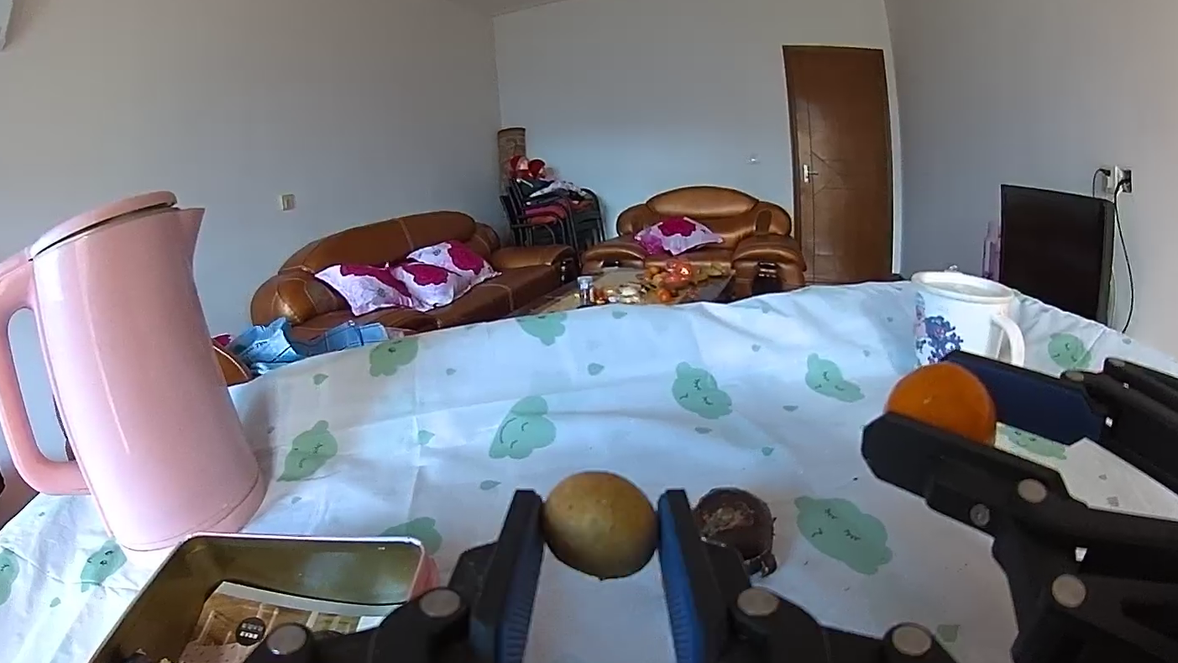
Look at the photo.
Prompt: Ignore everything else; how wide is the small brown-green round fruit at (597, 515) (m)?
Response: about 0.024 meters

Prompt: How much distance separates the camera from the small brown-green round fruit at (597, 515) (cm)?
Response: about 10.6 centimeters

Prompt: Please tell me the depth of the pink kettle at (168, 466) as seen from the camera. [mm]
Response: about 231 millimeters

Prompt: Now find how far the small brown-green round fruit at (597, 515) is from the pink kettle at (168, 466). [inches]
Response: about 11.7 inches

